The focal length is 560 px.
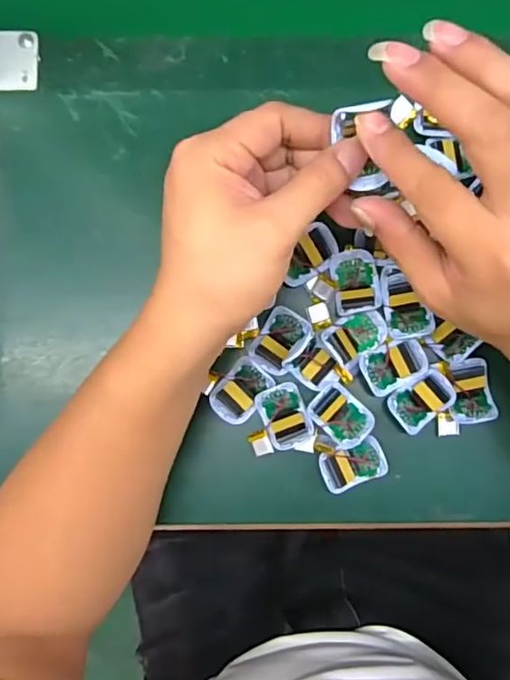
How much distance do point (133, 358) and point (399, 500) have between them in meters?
0.209

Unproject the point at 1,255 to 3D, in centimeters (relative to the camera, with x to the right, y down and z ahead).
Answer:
(-17.2, -5.6, 40.2)

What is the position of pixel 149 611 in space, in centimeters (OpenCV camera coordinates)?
(-10.0, 26.0, 52.9)

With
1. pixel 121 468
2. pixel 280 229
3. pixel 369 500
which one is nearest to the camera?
pixel 280 229

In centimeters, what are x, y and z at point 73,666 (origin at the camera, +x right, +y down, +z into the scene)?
(-10.8, 19.7, 33.4)

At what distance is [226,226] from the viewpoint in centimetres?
26.8

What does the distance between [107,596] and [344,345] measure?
217 mm

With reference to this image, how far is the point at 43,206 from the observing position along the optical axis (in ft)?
1.310

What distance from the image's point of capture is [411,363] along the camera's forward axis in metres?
0.367

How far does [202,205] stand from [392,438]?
20.6 cm

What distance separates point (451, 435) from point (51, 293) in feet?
0.948

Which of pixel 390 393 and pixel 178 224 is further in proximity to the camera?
pixel 390 393

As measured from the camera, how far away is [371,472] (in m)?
0.366

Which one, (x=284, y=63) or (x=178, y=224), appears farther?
(x=284, y=63)

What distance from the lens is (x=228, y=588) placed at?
50.1 cm

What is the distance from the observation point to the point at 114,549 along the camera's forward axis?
32.9cm

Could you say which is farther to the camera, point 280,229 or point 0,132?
point 0,132

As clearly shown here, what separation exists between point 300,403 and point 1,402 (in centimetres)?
20.4

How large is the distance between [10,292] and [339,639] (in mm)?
366

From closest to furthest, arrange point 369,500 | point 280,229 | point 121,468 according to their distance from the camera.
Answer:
1. point 280,229
2. point 121,468
3. point 369,500

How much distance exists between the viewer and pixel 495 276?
24.8 centimetres

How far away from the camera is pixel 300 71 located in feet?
1.303

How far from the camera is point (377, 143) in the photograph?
25.9cm
